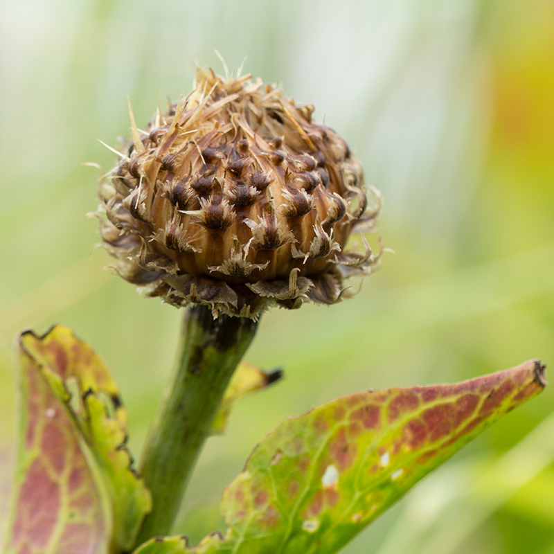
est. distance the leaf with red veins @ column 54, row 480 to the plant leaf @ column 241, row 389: 0.9 in.
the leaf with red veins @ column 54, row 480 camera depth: 4.0 in.
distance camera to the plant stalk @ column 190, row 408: 3.8 in.
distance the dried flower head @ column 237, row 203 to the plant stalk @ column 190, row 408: 1.0 in.
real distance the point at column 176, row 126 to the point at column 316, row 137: 0.6 in.
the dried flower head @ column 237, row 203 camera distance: 3.4 in.
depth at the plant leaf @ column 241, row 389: 4.1 in.
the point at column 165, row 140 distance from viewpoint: 3.5 in.
